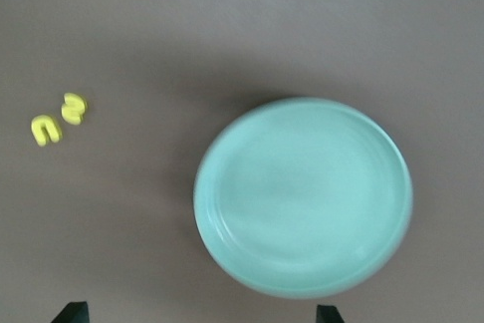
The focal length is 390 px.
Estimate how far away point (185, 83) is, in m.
0.346
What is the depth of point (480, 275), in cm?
40.2
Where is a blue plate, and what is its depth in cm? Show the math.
Position in the image: (303, 191)
Opposite edges: (194, 197), (411, 197)
Size in pixels = 411 − 194 = 217 px
Real size ≈ 19.9 cm
Distance from the camera = focal length × real size ÷ size in pixels = 390 × 19.9 ÷ 217 = 35.8 cm
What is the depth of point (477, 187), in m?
0.368
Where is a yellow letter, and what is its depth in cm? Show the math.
Position in the image: (46, 130)
Opposite edges: (33, 133), (59, 125)
Size in pixels = √((59 − 33)² + (133 − 125)²) = 27 px
Real size ≈ 2.6 cm
Distance from the camera = focal length × real size ÷ size in pixels = 390 × 2.6 ÷ 27 = 37.6 cm
